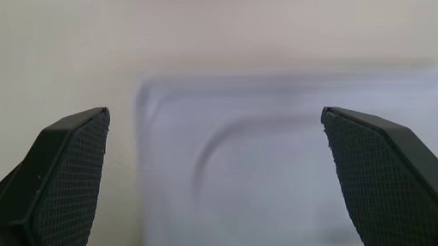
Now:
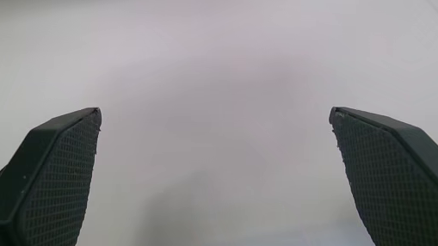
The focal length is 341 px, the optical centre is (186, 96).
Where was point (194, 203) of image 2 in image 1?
[193, 56]
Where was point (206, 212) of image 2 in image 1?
[201, 62]
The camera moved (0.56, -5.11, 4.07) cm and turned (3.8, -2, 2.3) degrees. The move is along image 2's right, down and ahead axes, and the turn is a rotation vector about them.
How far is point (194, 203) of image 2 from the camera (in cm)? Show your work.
Match in image 1: (193, 56)
Lens distortion: small
Corrected for the turn = (193, 56) rotated by (-3.8, 2, -2.3) degrees = (204, 78)
Shift in y = 78 − 203 = -125 px
Pixels from centre = 78 − 96 = -18 px
Depth = (focal length × move down − pixels from centre × move ahead) ÷ shift = (341 × (-5.11) − (-18) × 4.07) ÷ (-125) = (-1742.51 − (-73.26)) ÷ (-125) = -1669.25 ÷ (-125) = 13.4 cm
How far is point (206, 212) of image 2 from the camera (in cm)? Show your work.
Match in image 1: (201, 62)
Lens distortion: small
Corrected for the turn = (201, 62) rotated by (-3.8, 2, -2.3) degrees = (212, 84)
Shift in y = 84 − 212 = -128 px
Pixels from centre = 84 − 96 = -12 px
Depth = (focal length × move down − pixels from centre × move ahead) ÷ shift = (341 × (-5.11) − (-12) × 4.07) ÷ (-128) = (-1742.51 − (-48.84)) ÷ (-128) = -1693.67 ÷ (-128) = 13.2 cm
